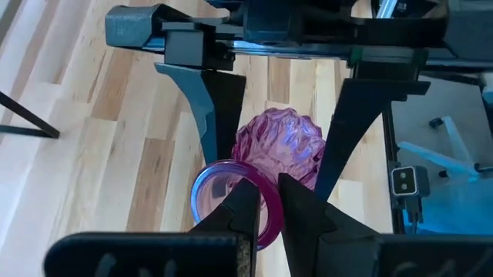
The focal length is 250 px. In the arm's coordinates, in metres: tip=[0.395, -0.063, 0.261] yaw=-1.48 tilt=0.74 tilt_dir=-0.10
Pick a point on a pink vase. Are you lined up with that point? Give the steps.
Pink vase: pixel (280, 145)
Where the gripper would land if it went straight down: (224, 221)
Offset right in the image ≈ 0.012 m
Offset up in the image ≈ 0.027 m
Image right, in the arm's axes = (cos(yaw), sin(yaw)) = (cos(-1.48), sin(-1.48)) = (0.091, -0.996)
Image up, in the arm's axes = (-sin(yaw), cos(yaw)) = (0.996, 0.091)
Move = offset right * image right + offset up * image up = 0.012 * (0.091, -0.996) + 0.027 * (0.996, 0.091) = (0.028, -0.009) m
Target = tip + move = (0.395, -0.063) + (0.028, -0.009) = (0.423, -0.072) m
Distance to move = sqrt(0.028^2 + (-0.009)^2) = 0.029 m
Lined up (within 0.02 m)? 0.029 >= 0.02, so no
